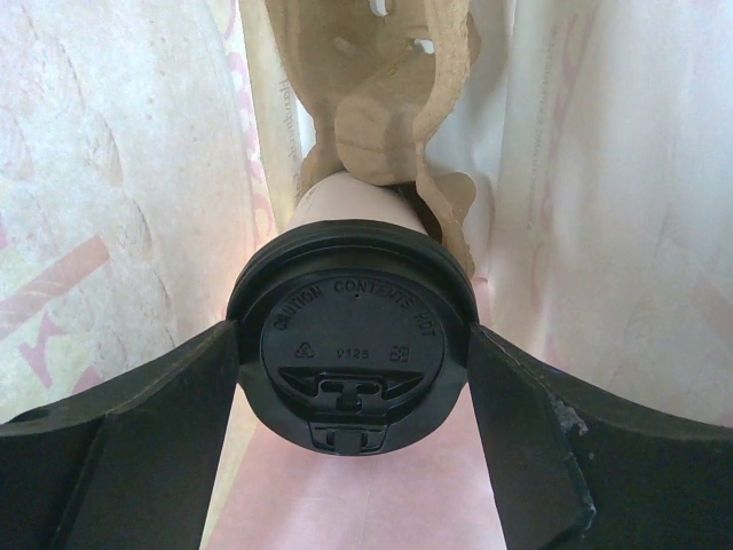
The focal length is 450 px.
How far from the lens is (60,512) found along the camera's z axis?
0.062 m

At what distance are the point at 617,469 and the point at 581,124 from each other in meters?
0.189

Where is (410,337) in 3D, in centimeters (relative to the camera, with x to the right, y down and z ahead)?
(1.7, 1.8, 14.2)

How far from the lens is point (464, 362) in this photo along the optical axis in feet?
0.479

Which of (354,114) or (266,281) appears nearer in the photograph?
(266,281)

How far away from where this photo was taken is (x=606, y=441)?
0.067 metres

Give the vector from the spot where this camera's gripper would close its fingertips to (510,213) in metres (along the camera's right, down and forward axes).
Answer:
(0.085, -0.054, 0.095)

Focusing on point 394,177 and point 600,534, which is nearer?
point 600,534

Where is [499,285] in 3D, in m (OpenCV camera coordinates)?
(0.086, 0.004, 0.272)

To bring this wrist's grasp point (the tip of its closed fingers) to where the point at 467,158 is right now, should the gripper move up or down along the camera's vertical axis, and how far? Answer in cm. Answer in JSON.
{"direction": "up", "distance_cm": 8.1}

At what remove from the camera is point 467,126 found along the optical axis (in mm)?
224

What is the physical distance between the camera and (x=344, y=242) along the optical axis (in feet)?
0.445

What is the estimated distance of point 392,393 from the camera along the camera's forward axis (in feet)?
0.504

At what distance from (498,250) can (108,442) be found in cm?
22.8

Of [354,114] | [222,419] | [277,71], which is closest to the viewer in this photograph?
[222,419]

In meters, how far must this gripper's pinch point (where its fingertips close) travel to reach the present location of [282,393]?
0.032

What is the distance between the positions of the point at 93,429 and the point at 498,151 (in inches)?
8.42

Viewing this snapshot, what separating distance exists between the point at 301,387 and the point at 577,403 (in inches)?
3.66

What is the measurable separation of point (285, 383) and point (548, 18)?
18.5cm

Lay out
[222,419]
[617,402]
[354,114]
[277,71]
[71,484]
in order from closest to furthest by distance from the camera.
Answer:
[71,484] → [617,402] → [222,419] → [354,114] → [277,71]

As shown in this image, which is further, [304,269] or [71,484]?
[304,269]

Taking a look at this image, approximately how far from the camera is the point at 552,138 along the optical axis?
0.710 ft

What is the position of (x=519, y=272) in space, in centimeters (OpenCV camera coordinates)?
(9.5, -0.4, 26.3)

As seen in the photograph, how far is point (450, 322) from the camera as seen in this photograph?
13.9 centimetres

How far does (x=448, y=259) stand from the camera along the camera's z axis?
0.141 m

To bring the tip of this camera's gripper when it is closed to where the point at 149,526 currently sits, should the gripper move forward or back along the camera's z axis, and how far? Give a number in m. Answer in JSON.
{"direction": "back", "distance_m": 0.064}

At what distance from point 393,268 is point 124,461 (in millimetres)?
83
